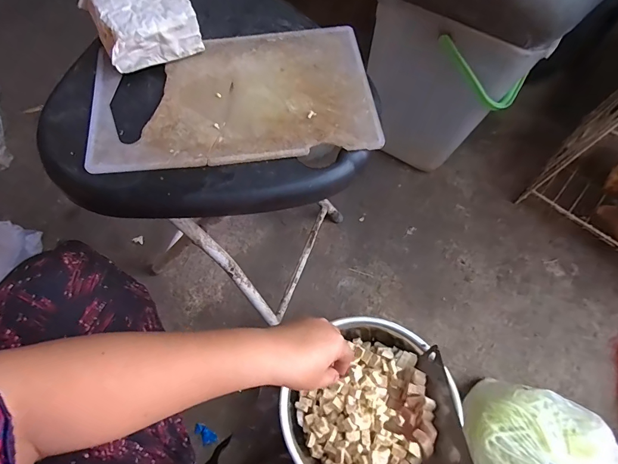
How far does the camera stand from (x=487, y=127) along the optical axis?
0.906 m

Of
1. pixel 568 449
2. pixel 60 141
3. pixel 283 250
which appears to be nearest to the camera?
pixel 60 141

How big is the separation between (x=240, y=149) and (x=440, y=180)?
62.8cm

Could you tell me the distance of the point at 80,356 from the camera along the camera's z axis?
23.7 centimetres

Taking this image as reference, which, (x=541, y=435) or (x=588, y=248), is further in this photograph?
(x=588, y=248)

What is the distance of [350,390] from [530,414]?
24.9cm

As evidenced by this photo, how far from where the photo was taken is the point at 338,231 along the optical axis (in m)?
0.764

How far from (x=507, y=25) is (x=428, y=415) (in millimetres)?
463

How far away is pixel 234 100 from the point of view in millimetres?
312

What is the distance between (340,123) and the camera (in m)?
0.307

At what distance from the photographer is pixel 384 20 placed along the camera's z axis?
23.84 inches

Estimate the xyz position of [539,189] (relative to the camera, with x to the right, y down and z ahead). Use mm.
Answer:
(462, -87, 794)

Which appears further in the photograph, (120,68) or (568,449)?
(568,449)

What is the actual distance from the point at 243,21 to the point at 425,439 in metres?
0.451

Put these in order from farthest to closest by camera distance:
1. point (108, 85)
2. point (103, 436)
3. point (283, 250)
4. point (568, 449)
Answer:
point (283, 250)
point (568, 449)
point (108, 85)
point (103, 436)

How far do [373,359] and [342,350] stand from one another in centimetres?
25.5

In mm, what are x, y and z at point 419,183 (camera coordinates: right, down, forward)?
(236, -105, 820)

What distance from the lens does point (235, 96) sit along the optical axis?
0.313 meters

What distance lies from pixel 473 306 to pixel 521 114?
1.662 ft

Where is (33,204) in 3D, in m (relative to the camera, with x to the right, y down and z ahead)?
(-0.629, -0.062, 0.772)

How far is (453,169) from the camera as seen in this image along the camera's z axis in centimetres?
84.0

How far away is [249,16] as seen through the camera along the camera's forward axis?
36.1cm
